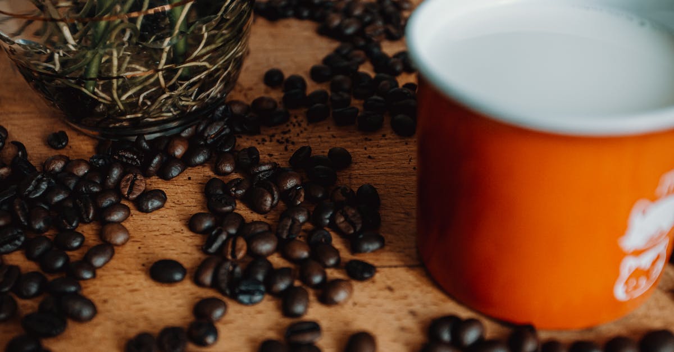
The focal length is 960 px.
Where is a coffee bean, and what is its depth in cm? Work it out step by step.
Pixel: (43, 324)
Endpoints: (21, 322), (64, 326)
Size in the image = √((64 − 21)² + (326 − 322)²) = 43 px
Physical size ≈ 1.2 cm
Distance = focal length × physical size ÷ size in the image = 960 × 1.2 ÷ 43 = 26.8 cm
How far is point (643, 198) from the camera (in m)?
0.221
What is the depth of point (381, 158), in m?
0.313
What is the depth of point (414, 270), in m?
0.271
